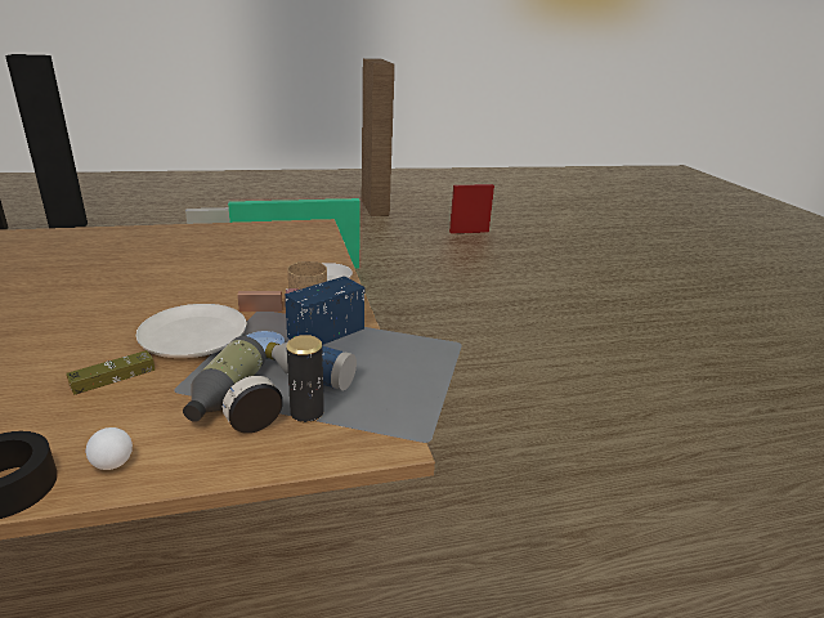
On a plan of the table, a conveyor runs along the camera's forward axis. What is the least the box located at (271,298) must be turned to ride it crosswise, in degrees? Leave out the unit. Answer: 6
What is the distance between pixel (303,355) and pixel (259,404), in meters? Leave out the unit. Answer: 0.102
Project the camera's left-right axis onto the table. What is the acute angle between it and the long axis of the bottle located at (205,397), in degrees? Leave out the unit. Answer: 78
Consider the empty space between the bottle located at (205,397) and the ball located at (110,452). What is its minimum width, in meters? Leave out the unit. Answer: 0.079
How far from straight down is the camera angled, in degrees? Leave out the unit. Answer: 63
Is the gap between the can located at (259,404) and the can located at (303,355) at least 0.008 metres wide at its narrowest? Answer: yep
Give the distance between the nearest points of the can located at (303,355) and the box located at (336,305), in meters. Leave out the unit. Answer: 0.164
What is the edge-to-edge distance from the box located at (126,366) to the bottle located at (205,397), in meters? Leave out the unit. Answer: 0.119
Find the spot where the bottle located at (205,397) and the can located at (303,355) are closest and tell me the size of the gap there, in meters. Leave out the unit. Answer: 0.086
